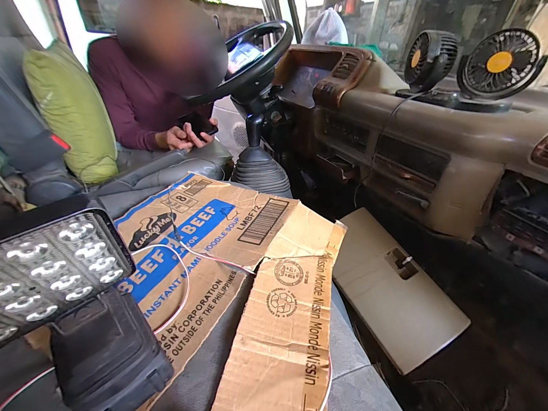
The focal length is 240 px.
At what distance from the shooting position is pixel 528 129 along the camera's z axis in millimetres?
411

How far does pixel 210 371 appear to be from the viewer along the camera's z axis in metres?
0.26

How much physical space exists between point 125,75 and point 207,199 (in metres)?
0.68

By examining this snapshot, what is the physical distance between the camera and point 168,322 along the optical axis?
30.7cm

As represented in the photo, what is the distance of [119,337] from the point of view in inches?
7.80

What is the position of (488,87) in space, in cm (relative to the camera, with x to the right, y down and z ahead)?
(44.7, -24.5, 50.0)

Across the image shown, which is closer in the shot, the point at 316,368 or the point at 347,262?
the point at 316,368

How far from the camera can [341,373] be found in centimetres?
27.5

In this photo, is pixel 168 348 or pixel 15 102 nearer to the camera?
pixel 168 348

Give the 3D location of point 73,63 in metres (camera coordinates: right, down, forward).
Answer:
(-0.534, -0.378, 0.639)

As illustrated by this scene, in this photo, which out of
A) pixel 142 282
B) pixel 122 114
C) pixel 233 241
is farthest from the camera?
pixel 122 114

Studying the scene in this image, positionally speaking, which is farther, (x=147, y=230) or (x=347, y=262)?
(x=347, y=262)

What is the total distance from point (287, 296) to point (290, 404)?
118mm

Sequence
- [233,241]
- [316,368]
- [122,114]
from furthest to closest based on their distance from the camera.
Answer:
1. [122,114]
2. [233,241]
3. [316,368]

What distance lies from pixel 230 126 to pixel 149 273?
1.42 metres

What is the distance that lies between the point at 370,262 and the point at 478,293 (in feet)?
0.97

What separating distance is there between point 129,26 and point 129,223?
63.9 cm

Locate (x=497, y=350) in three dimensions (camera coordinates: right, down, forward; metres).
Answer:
(0.621, 0.402, 0.666)

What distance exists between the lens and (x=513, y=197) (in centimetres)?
56.0

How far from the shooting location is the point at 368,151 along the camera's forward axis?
25.94 inches

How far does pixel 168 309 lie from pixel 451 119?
1.928 feet

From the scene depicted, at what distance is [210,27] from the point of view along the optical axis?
85.5 cm

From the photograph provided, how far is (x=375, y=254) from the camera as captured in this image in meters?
0.61
